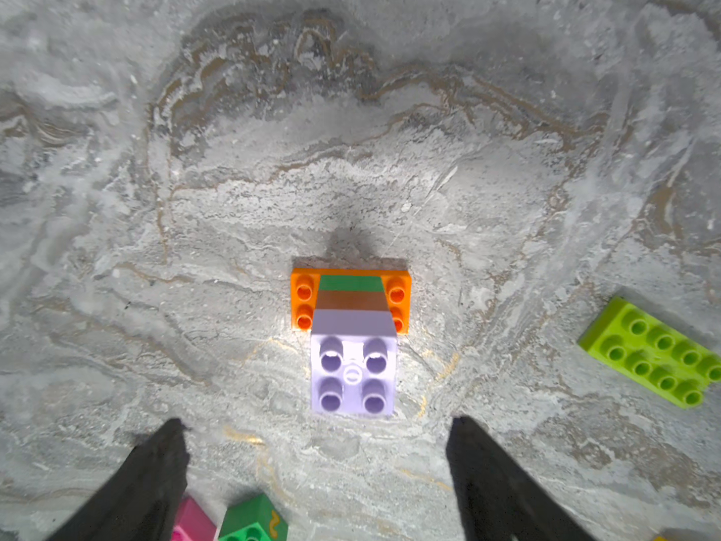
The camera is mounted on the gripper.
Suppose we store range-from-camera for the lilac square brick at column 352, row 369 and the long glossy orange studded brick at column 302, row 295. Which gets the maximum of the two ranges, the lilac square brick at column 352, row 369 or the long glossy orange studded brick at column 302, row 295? the long glossy orange studded brick
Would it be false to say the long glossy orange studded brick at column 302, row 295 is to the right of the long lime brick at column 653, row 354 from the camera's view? yes
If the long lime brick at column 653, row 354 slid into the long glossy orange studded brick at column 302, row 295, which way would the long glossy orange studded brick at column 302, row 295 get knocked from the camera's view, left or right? left
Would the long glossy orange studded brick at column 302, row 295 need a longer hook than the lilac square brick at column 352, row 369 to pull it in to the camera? yes
